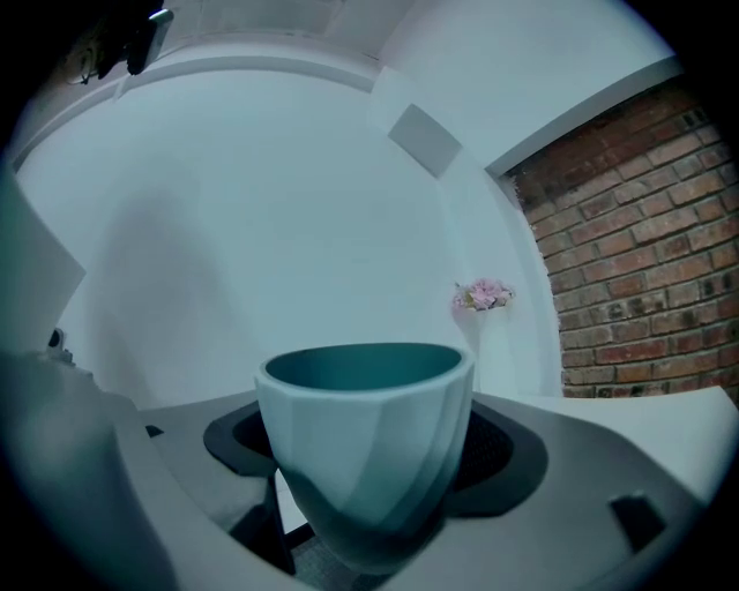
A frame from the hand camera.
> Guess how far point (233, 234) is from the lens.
~22.7 cm
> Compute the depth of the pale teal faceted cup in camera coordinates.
~4.6 cm
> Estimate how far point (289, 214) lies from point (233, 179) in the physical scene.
~13.5 cm
